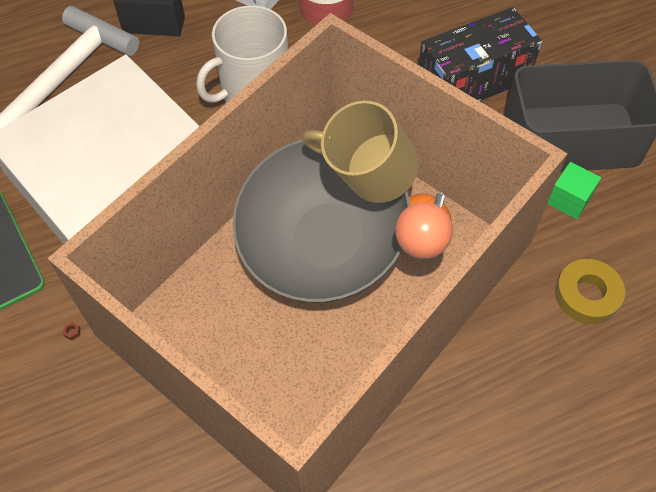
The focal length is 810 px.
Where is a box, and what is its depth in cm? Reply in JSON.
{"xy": [91, 144], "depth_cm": 92.3}
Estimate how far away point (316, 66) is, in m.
0.904
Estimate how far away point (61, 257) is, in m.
0.733
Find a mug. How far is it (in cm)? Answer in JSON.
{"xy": [365, 148], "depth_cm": 88.0}
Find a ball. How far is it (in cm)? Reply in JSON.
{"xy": [424, 230], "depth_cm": 77.8}
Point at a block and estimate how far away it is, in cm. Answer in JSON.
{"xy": [573, 190], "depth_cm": 92.2}
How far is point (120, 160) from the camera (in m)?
0.912
